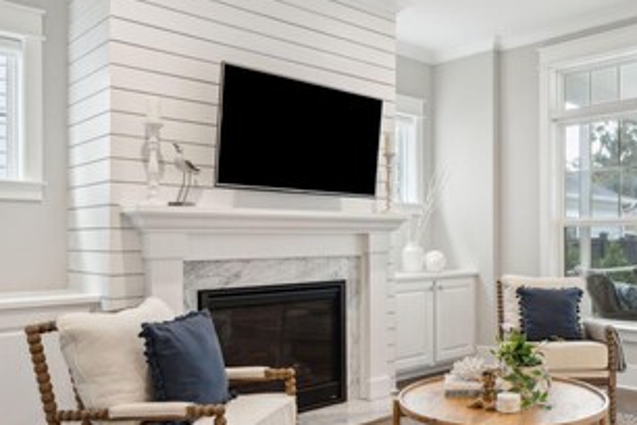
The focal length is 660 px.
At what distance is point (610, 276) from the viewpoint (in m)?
5.07

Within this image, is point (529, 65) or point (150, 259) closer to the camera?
point (150, 259)

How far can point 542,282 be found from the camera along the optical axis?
4558 mm

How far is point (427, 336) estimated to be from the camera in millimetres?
5463

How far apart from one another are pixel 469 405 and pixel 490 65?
3824mm

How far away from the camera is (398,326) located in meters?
5.29

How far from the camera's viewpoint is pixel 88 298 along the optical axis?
12.5ft

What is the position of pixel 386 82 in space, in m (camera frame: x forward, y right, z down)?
(4.94, 0.53, -0.96)

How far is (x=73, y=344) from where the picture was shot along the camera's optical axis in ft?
8.80

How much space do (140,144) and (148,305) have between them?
1.13 metres

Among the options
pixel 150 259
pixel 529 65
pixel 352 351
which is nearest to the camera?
pixel 150 259

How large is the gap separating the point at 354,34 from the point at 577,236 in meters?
2.50

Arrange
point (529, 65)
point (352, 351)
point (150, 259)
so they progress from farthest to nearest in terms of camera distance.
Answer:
1. point (529, 65)
2. point (352, 351)
3. point (150, 259)

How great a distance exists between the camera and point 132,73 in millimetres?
3869

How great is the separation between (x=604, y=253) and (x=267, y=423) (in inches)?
140

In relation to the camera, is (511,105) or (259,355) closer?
(259,355)

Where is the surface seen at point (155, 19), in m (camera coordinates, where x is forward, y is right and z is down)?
(3.97, -0.86, -1.05)

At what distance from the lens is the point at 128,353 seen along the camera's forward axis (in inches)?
108

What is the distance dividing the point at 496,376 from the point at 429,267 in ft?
9.36

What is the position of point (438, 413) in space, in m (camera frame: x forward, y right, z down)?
(2.79, 0.53, 0.88)

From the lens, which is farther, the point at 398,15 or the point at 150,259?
the point at 398,15

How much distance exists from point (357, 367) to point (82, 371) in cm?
235

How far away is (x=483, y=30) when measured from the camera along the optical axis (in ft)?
18.6
